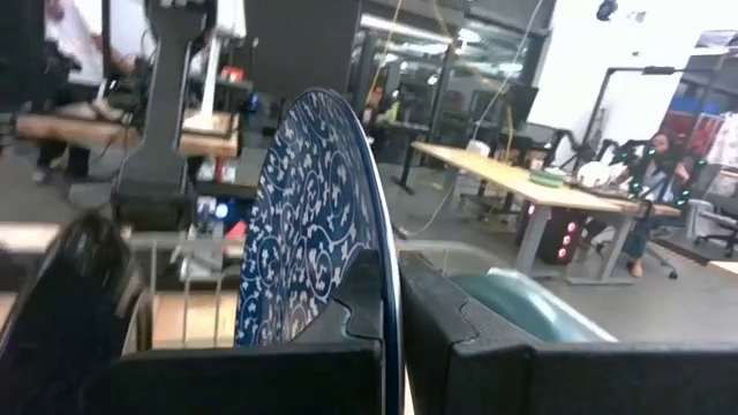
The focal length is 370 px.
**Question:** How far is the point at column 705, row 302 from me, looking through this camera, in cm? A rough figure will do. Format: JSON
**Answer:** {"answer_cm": 296}

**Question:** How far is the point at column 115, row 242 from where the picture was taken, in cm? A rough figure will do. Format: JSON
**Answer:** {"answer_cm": 21}

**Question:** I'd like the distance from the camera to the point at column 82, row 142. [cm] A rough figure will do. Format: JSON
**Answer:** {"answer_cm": 152}

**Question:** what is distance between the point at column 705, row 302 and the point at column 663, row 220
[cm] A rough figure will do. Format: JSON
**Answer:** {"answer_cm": 77}

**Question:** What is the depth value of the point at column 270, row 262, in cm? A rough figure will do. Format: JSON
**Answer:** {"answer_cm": 19}

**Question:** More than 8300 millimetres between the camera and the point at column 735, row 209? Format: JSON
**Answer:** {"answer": false}

